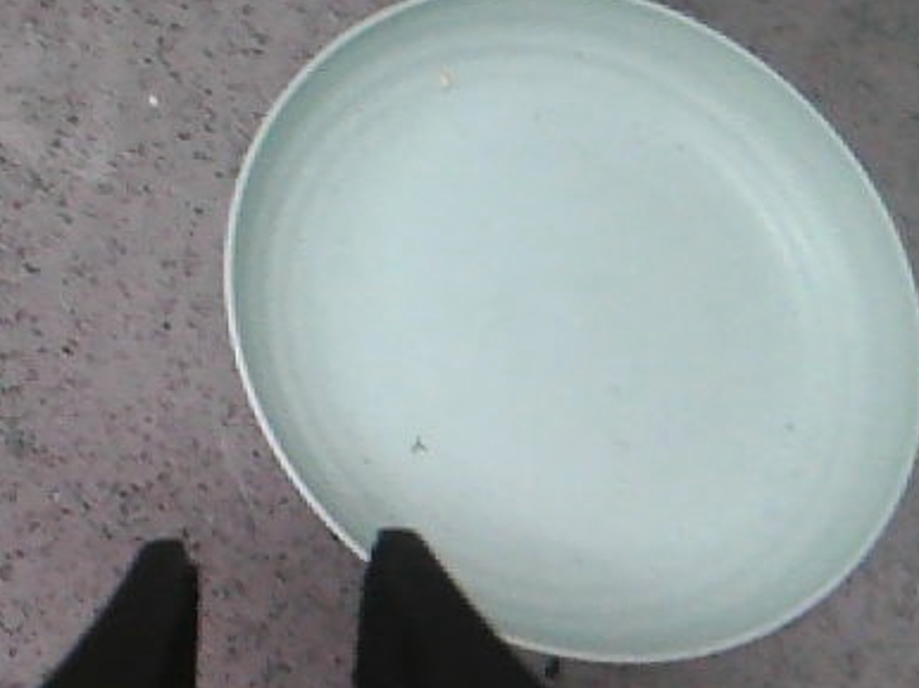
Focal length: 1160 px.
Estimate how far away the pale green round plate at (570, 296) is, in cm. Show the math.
Actual size: about 19.7 cm
Edge pixels: (259, 132), (897, 499)
Size in pixels = sqrt((897 - 259)^2 + (499 - 132)^2) = 736 px
Distance = focal length * actual size / size in pixels = 1160 * 19.7 / 736 = 31.0 cm
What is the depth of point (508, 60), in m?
0.36
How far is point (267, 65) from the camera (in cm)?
35.7
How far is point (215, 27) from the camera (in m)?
0.36
